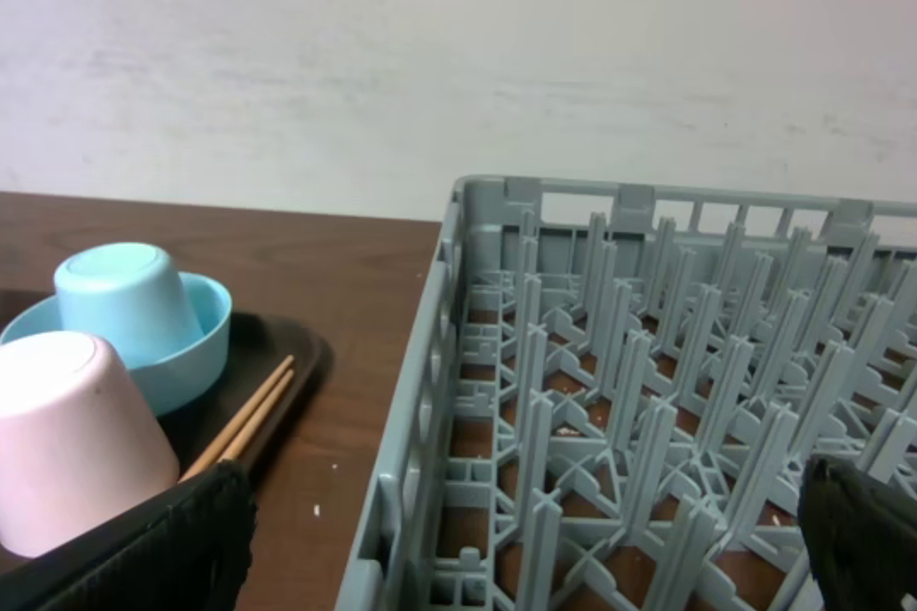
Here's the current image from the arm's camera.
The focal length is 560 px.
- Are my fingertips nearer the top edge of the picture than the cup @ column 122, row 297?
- No.
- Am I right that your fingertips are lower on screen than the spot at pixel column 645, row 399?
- Yes.
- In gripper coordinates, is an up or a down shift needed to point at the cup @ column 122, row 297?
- Move the gripper down.
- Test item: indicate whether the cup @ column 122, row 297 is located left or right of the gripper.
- Confirmed: left.
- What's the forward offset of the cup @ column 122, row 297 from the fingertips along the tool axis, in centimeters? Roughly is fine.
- Looks like 19 centimeters.
